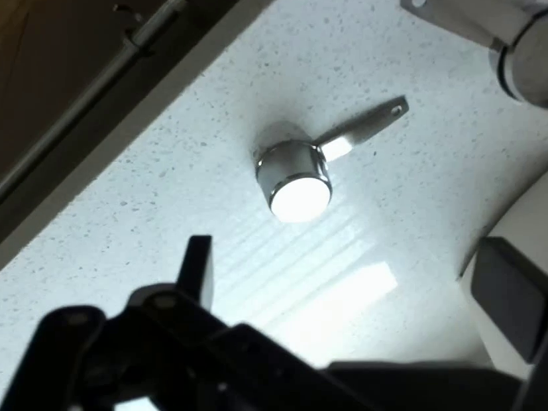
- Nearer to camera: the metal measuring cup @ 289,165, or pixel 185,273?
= pixel 185,273
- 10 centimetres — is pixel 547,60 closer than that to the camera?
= No.
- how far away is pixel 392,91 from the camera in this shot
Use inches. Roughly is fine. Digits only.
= 13
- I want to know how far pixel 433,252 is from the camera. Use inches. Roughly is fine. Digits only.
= 19
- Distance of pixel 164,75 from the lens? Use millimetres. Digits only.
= 344
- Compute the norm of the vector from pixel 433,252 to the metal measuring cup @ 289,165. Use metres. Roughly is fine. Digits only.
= 0.23
